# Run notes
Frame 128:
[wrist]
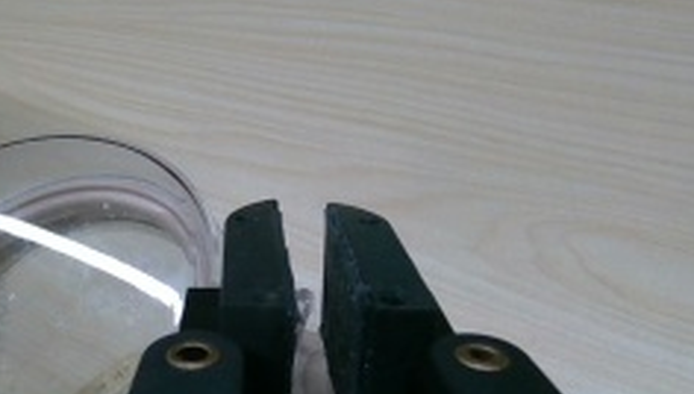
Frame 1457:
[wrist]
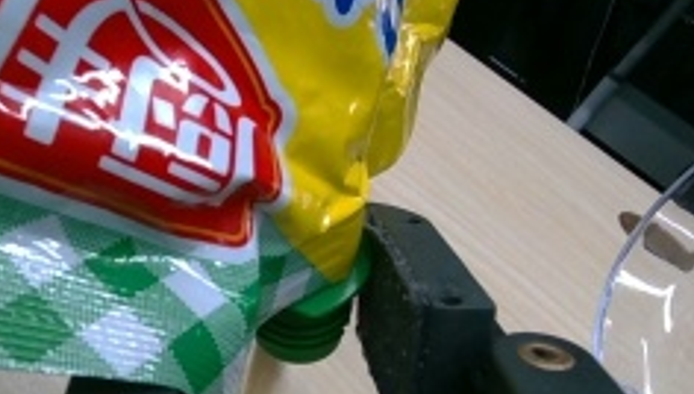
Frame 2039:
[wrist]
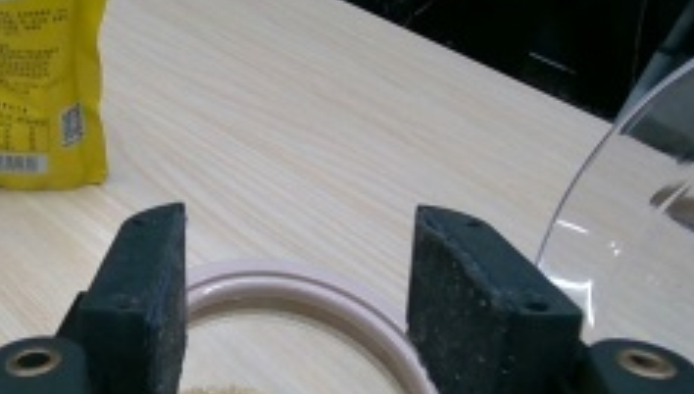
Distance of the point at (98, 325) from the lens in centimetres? about 6.8 centimetres
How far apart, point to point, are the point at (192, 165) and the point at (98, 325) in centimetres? about 28.6 centimetres
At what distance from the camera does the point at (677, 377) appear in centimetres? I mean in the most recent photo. about 7.3 centimetres
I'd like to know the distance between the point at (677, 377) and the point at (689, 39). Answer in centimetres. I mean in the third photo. about 172.8 centimetres
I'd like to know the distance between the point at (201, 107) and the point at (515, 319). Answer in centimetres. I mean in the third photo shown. about 34.9 centimetres
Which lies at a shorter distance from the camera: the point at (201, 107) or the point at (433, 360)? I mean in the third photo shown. the point at (433, 360)
